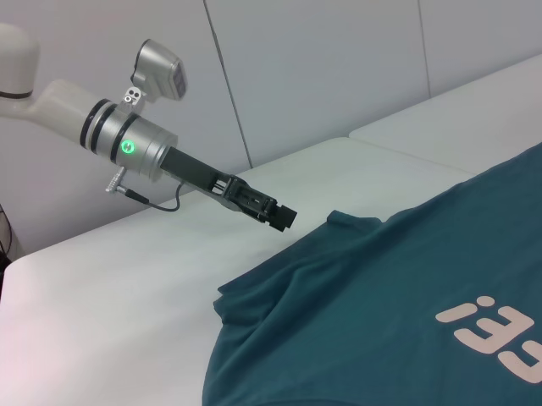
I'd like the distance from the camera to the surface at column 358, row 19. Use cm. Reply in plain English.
91.4 cm, roughly.
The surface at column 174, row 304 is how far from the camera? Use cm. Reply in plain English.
About 56.1 cm from the camera.
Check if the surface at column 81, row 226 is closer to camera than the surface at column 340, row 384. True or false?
false
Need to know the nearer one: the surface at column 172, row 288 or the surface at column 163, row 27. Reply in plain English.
That's the surface at column 172, row 288.
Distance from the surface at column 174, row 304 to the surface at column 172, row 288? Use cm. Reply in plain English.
Estimated: 3.6 cm.
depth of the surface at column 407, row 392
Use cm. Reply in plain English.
It's about 35.9 cm away.
